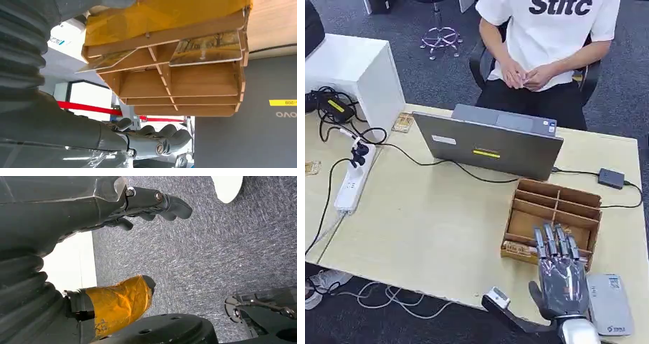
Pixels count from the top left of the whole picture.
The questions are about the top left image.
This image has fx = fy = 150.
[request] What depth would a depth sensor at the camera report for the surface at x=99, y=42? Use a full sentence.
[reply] The scene depth at the surface at x=99, y=42 is 20.5cm.
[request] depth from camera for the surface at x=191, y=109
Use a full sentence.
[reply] The scene depth at the surface at x=191, y=109 is 27.8cm.
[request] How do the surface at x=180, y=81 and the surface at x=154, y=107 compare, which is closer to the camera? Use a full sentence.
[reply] Of the two, the surface at x=180, y=81 and the surface at x=154, y=107, the one nearest the camera is the surface at x=180, y=81.
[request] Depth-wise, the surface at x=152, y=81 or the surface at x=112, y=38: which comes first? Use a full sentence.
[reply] Comparing the surface at x=152, y=81 and the surface at x=112, y=38, the smaller distance from the camera belongs to the surface at x=112, y=38.
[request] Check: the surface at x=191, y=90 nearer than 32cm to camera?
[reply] yes
